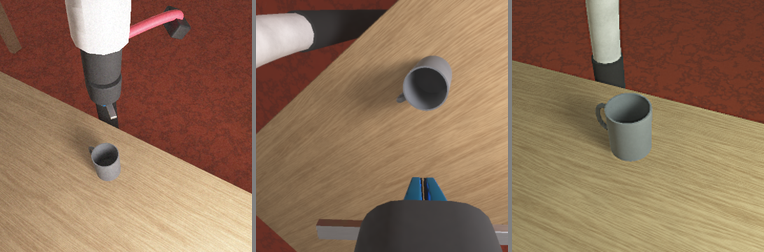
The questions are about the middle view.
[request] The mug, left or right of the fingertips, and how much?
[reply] right: 0.024 metres
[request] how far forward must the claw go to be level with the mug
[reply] 0.376 metres
